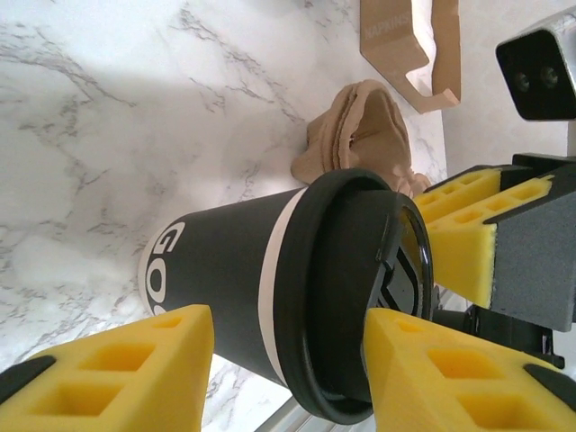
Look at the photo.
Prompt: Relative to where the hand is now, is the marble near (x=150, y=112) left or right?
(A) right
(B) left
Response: B

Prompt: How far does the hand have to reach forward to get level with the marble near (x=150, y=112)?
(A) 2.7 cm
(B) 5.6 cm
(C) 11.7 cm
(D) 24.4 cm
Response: C

